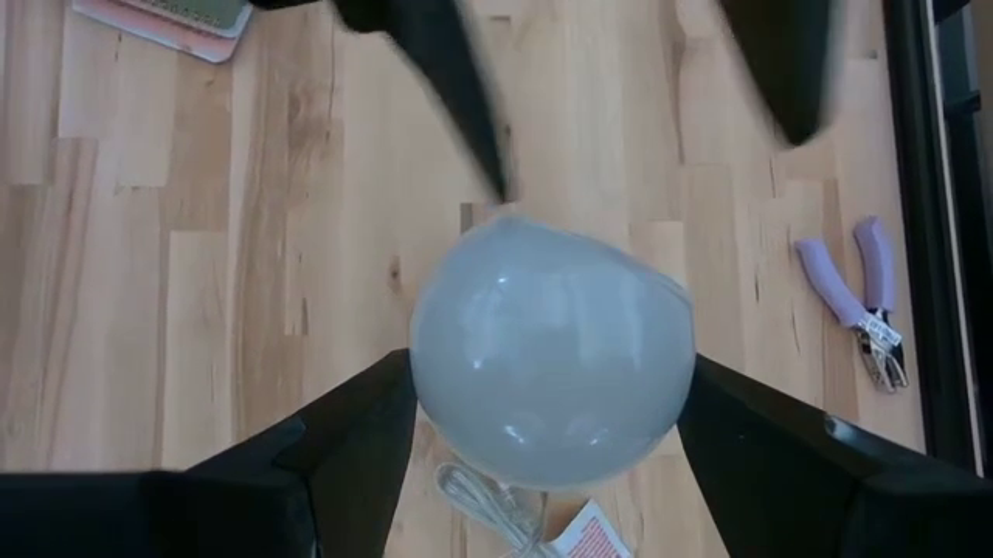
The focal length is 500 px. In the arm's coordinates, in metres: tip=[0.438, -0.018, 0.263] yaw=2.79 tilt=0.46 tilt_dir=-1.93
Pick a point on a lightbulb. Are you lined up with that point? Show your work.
Lightbulb: pixel (551, 369)
Where the gripper would land: (548, 365)
Gap right in the image ≈ -0.002 m
Gap up in the image ≈ 0.000 m
Image right, in the arm's axes = (cos(yaw), sin(yaw)) = (cos(2.79), sin(2.79)) = (-0.939, 0.344)
Image up, in the arm's axes = (-sin(yaw), cos(yaw)) = (-0.344, -0.939)
Move = gap right * image right + gap up * image up = -0.002 * (-0.939, 0.344) + 0.000 * (-0.344, -0.939) = (0.002, -0.001) m
New position = tip + move = (0.438, -0.018) + (0.002, -0.001) = (0.440, -0.019) m
Length of the move = sqrt(0.002^2 + (-0.001)^2) = 0.002 m
Lined up (within 0.02 m)? 0.002 < 0.02, so yes
